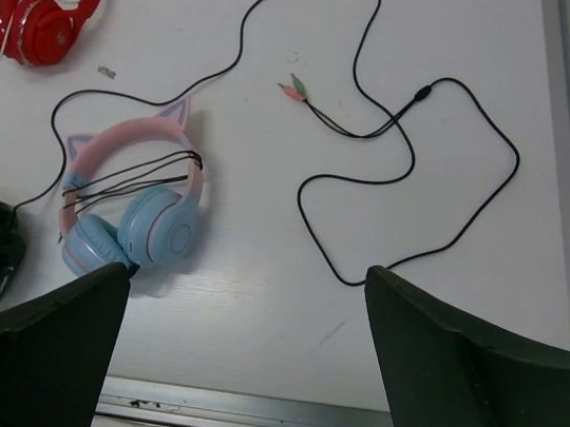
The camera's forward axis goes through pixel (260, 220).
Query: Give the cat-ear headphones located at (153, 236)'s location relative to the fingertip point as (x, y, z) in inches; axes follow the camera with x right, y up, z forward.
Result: (-4.0, 0.1, 10.4)
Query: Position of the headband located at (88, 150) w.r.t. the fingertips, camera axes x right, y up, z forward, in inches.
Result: (-8.1, 4.2, 14.1)
